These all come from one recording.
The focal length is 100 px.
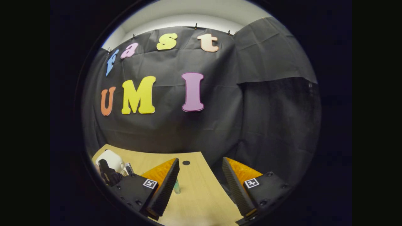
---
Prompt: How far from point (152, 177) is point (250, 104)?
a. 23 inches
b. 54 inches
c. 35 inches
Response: c

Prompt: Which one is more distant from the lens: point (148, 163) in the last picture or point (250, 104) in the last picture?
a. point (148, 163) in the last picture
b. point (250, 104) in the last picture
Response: b

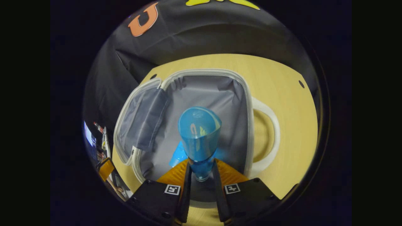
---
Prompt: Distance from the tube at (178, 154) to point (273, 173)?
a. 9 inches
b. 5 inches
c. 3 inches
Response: a

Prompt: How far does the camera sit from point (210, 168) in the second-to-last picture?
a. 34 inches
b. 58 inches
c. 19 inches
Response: a

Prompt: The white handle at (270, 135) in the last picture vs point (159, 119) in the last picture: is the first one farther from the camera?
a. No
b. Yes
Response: a

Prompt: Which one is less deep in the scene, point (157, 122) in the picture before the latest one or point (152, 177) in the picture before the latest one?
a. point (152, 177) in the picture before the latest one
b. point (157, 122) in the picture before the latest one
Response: a

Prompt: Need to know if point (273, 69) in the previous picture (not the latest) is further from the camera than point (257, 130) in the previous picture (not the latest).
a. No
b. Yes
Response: a

